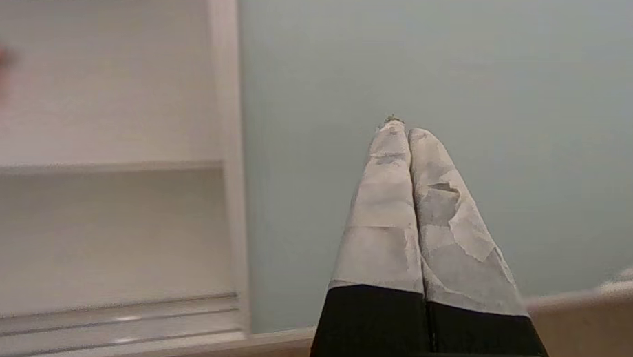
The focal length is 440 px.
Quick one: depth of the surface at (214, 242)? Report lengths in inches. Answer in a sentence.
That's 41.9 inches.

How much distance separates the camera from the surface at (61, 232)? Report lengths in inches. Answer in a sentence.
The camera is 41.4 inches from the surface at (61, 232).

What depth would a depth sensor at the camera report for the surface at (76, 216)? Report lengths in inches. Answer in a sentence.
The surface at (76, 216) sits about 42.5 inches away.

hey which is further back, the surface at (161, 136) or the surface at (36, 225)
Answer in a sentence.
It's the surface at (36, 225).

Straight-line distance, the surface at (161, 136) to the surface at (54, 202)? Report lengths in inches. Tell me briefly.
Looks like 25.3 inches.

